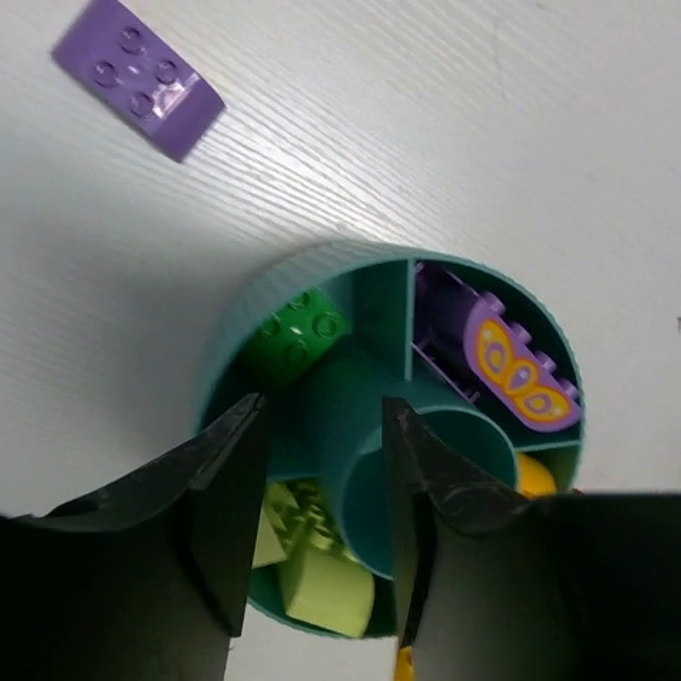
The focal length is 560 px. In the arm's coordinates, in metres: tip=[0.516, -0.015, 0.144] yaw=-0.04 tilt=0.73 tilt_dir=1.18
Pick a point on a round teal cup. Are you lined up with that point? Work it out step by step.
Round teal cup: at (328, 439)
Spot straight below the gripper: (276, 351)
Offset right in the picture ≈ 0.010 m
Offset up in the picture ≈ -0.021 m
Picture right, in the arm's axes = (cos(yaw), sin(yaw)) = (cos(-0.04), sin(-0.04)) = (0.999, -0.040)
Picture up, in the arm's axes = (-sin(yaw), cos(yaw)) = (0.040, 0.999)
Move = offset right · picture right + offset up · picture up = 0.010 · (0.999, -0.040) + (-0.021) · (0.040, 0.999) = (0.009, -0.021) m
Goal = tip + move = (0.516, -0.015) + (0.009, -0.021) = (0.525, -0.036) m
Distance to move = √(0.009² + (-0.021)²) = 0.023 m
Lined up (within 0.02 m)? 0.023 ≥ 0.02, so no
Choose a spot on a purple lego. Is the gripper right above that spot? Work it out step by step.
Purple lego: at (109, 50)
Spot straight below the gripper: (276, 351)
Offset right in the picture ≈ -0.056 m
Offset up in the picture ≈ 0.114 m
Picture right, in the arm's axes = (cos(yaw), sin(yaw)) = (cos(-0.04), sin(-0.04)) = (0.999, -0.040)
Picture up, in the arm's axes = (-sin(yaw), cos(yaw)) = (0.040, 0.999)
Move = offset right · picture right + offset up · picture up = -0.056 · (0.999, -0.040) + 0.114 · (0.040, 0.999) = (-0.051, 0.116) m
Goal = tip + move = (0.516, -0.015) + (-0.051, 0.116) = (0.465, 0.101) m
Distance to move = √((-0.051)² + 0.116²) = 0.127 m
Lined up (within 0.02 m)? 0.127 ≥ 0.02, so no
